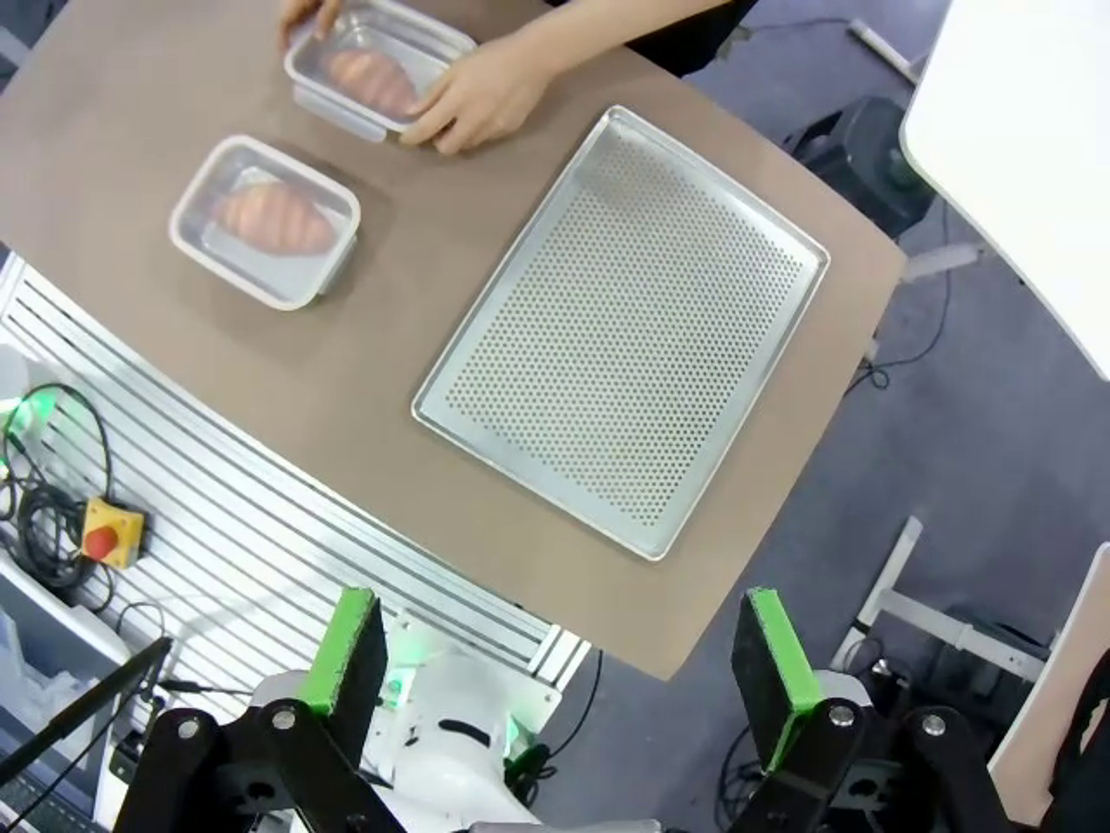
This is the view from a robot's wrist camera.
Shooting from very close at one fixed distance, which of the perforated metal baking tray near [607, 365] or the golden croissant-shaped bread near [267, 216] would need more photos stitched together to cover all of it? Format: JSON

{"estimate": "the perforated metal baking tray"}

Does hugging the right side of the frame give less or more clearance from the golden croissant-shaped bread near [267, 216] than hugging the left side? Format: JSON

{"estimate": "more"}

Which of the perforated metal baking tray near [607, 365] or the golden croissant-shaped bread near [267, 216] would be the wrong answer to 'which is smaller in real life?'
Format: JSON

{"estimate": "the perforated metal baking tray"}

